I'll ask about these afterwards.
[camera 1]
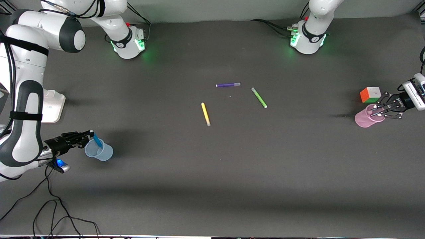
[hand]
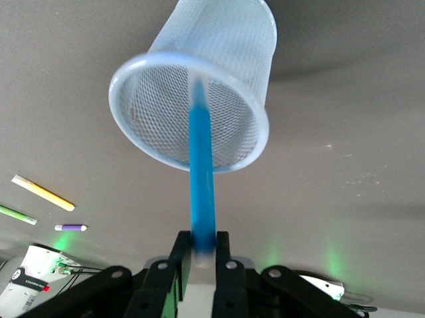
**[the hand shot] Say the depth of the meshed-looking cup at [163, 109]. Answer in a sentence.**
The depth is 17.6 cm.

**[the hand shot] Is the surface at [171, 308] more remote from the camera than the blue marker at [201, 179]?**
no

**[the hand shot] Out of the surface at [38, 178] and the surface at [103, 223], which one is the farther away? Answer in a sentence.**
I think the surface at [103, 223].

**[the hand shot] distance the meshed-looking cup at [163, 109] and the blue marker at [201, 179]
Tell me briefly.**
7.2 cm

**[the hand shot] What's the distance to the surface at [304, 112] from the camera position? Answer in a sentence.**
Its depth is about 24.0 cm.

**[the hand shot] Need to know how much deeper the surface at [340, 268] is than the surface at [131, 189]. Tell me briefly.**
8.3 cm behind.

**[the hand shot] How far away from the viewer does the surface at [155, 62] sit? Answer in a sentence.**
The depth is 11.0 cm.

